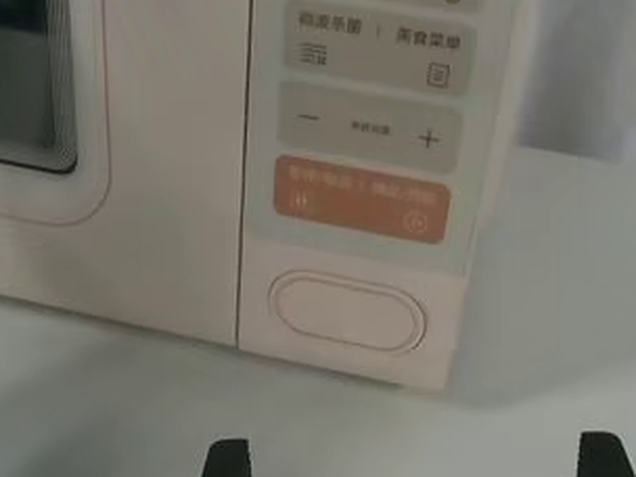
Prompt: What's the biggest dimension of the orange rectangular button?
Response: 5.8 cm

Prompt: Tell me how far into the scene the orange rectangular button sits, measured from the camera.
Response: 27.6 cm

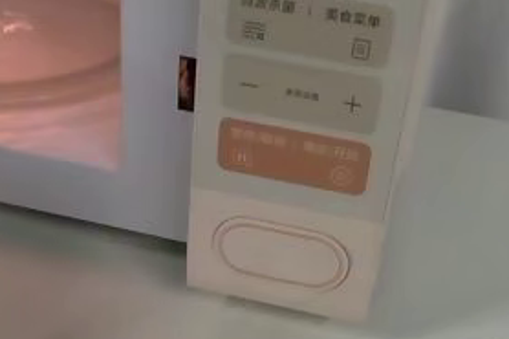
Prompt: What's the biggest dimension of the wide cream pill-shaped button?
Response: 5.8 cm

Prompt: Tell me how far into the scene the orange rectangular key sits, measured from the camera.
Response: 27.8 cm

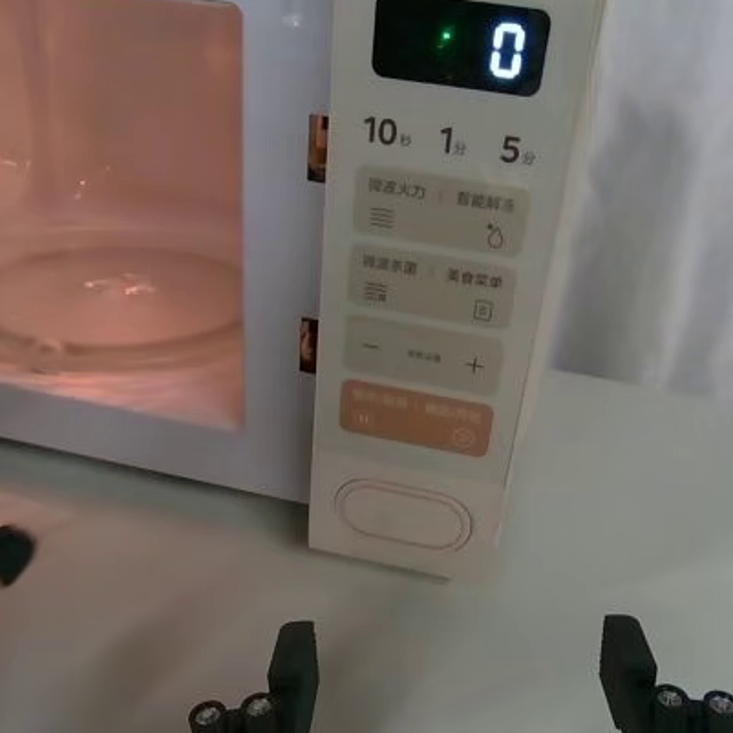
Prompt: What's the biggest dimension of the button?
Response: 5.7 cm

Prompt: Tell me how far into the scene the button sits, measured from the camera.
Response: 29.8 cm

